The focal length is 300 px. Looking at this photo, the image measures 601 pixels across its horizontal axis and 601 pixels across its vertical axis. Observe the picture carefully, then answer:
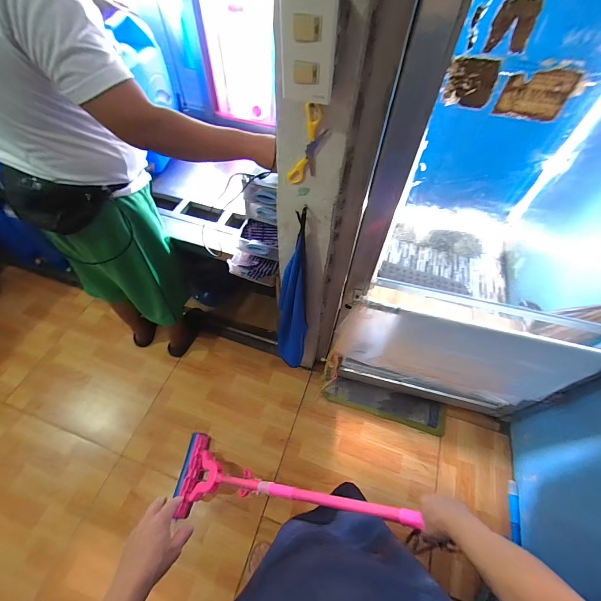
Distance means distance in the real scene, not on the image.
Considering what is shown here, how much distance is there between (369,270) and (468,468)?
1113mm

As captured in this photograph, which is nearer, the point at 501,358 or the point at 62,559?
the point at 501,358

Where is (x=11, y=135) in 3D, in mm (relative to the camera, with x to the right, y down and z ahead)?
(-624, -356, 658)

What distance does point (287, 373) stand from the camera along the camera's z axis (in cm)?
147.3

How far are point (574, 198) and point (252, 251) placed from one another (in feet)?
5.382

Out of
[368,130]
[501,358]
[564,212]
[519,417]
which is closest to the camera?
[368,130]

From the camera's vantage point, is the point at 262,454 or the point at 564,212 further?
the point at 564,212

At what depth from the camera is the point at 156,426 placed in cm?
132.1

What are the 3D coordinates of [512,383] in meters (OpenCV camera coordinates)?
(0.721, 0.283, 1.037)

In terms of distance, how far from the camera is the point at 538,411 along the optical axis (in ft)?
4.001

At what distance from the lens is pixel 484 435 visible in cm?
141.5

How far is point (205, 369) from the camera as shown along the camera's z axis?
4.853 ft

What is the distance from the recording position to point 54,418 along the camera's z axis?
138.7cm

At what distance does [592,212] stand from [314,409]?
1.530 metres

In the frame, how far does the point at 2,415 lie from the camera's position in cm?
139.3

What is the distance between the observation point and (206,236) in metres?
1.008

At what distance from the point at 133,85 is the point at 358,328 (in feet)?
2.709

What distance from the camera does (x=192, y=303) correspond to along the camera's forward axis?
5.604ft

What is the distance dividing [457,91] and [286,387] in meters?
1.263

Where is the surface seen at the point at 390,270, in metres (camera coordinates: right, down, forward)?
(0.558, -0.185, 1.893)

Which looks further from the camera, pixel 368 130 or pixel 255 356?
pixel 255 356

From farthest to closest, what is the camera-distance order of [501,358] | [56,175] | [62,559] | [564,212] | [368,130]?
1. [564,212]
2. [62,559]
3. [501,358]
4. [56,175]
5. [368,130]

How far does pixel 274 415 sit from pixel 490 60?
4.398 feet
